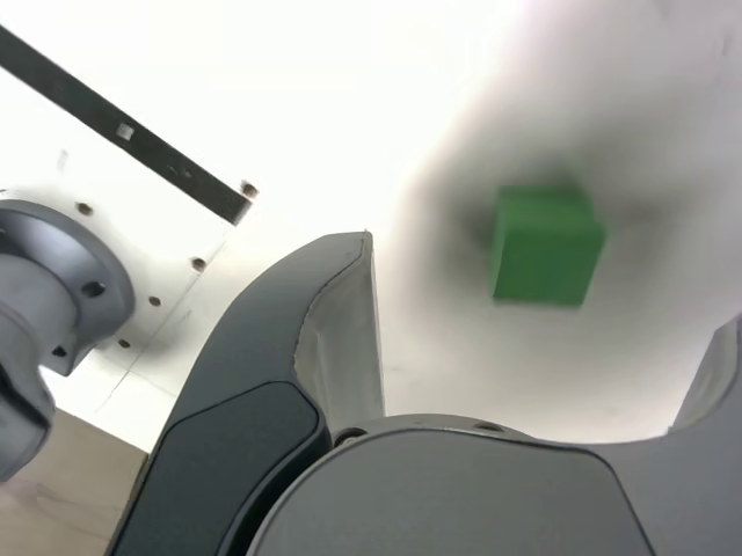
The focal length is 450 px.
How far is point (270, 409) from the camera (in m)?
0.070
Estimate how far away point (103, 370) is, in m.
0.350
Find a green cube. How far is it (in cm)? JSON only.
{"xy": [550, 236], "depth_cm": 18.5}
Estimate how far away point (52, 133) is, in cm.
23.1
